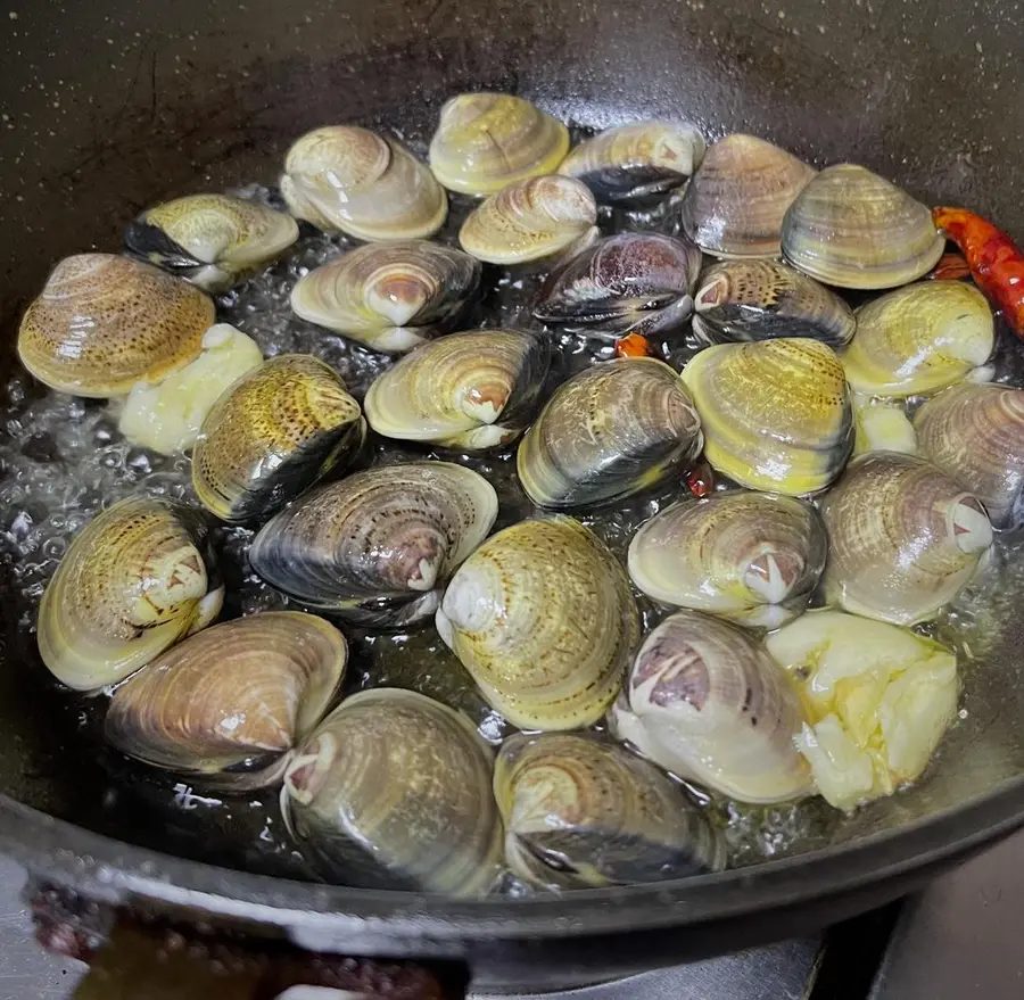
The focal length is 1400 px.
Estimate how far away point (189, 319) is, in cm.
32.6
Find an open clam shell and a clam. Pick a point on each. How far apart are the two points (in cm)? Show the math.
Open clam shell: pixel (231, 697), depth ≈ 26.5 cm
Clam: pixel (377, 539), depth ≈ 27.8 cm
Difference in the image plane ≈ 3.9 cm
Depth difference = 27.8 - 26.5 = 1.3 cm
Distance = sqrt(difference in the image plane^2 + depth difference^2) = sqrt(3.9^2 + 1.3^2) = 4.1 cm
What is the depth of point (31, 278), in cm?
33.8
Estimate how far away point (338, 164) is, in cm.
34.0
